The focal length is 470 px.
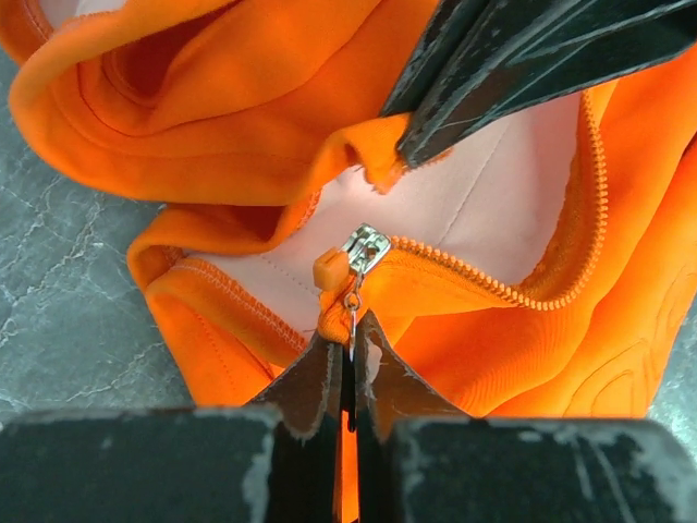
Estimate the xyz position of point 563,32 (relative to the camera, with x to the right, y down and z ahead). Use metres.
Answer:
(0.048, -0.051, 0.104)

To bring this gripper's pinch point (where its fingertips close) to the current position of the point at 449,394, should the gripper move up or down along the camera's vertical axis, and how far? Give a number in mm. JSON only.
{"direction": "down", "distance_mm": 36}

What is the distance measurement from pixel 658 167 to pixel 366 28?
0.161m

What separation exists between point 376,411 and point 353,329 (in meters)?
0.047

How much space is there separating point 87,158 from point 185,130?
3.5cm

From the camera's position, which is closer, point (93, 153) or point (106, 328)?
point (93, 153)

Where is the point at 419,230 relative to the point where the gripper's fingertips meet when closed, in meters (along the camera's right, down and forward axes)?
(0.026, -0.031, 0.026)

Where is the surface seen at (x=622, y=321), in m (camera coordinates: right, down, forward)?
(0.130, 0.029, 0.220)

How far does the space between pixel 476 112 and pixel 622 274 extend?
0.492 ft

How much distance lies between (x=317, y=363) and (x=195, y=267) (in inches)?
3.53

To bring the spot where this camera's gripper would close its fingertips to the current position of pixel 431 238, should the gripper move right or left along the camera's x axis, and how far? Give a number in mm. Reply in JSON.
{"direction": "right", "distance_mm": 30}

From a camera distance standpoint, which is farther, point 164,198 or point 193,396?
point 193,396

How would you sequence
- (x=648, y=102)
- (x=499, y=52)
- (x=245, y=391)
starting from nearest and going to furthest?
(x=499, y=52), (x=245, y=391), (x=648, y=102)

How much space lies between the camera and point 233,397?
0.620ft

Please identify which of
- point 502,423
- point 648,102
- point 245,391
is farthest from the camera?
point 648,102

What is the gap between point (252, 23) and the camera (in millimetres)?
147

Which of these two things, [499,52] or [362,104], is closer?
[499,52]

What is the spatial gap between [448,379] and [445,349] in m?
0.014

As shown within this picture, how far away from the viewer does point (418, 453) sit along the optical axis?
0.105ft

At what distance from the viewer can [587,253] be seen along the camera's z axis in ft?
0.526

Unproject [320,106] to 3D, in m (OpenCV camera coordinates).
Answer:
(-0.009, -0.052, 0.157)

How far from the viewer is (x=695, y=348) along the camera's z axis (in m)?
0.290

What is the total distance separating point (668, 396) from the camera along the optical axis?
0.279 m

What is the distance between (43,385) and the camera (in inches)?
7.42

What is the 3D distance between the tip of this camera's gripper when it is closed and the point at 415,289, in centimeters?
2.6

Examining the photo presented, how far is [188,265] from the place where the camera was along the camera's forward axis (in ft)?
0.569

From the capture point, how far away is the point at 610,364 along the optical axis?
0.220 metres
